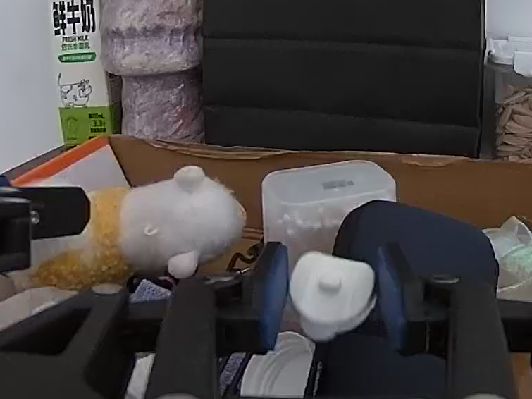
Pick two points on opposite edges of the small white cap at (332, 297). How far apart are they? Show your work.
True size: about 2.1 cm
Endpoints: (332, 255), (332, 339)
Size in pixels = 339 - 255 = 84 px
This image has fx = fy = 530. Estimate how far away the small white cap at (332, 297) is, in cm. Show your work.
Distance = focal length * true size / size in pixels = 530 * 2.1 / 84 = 13.2 cm
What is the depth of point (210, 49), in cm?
47.6
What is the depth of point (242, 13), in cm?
45.9
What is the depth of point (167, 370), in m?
0.063
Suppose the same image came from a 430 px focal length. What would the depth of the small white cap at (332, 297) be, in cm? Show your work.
Distance = focal length * true size / size in pixels = 430 * 2.1 / 84 = 10.8 cm
